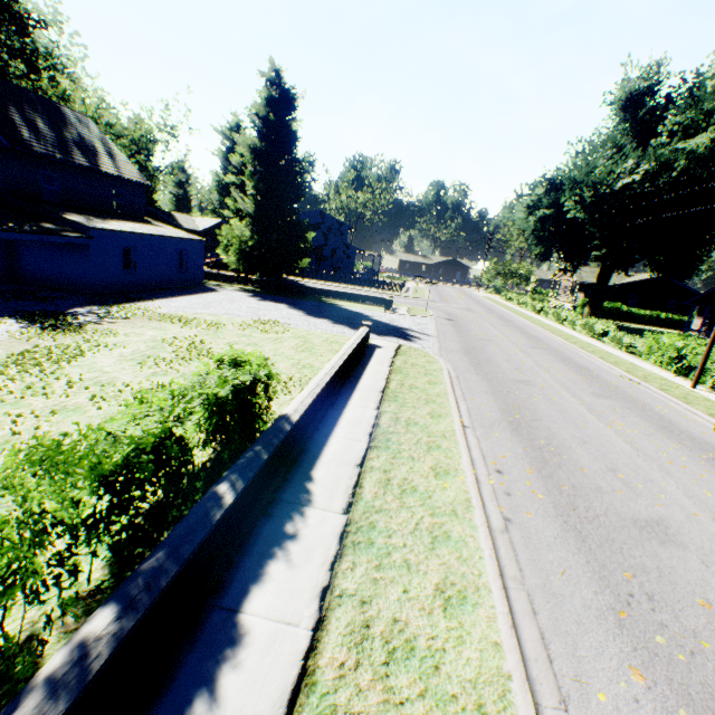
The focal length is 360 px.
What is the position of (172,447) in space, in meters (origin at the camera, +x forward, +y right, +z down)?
(4.18, -2.16, 1.05)

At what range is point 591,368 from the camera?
1781 centimetres

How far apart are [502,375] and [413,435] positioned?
25.1 ft

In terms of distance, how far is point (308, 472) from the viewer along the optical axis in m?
6.24

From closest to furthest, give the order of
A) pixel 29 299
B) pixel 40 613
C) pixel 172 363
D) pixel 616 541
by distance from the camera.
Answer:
1. pixel 40 613
2. pixel 616 541
3. pixel 172 363
4. pixel 29 299

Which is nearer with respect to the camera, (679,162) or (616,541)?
(616,541)

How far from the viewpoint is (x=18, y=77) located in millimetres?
27875

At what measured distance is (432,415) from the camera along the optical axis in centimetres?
932

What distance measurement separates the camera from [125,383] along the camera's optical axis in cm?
895

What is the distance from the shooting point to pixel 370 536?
16.3 feet

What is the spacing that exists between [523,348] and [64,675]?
21.6 metres

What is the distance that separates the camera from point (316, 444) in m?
7.18

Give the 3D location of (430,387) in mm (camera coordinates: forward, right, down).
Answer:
(11453, 2344, 948)

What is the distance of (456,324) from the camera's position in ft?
84.5

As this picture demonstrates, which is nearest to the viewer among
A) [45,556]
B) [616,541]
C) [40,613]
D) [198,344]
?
[40,613]

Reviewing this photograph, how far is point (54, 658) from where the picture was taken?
254cm

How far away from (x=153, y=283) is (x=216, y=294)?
3836mm

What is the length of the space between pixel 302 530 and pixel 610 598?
412 cm

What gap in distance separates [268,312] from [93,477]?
18.4 metres

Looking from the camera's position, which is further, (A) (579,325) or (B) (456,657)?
(A) (579,325)

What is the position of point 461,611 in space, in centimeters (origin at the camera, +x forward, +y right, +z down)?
(406, 119, 289)

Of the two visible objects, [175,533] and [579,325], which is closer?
[175,533]

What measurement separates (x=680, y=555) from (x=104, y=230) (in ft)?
81.9
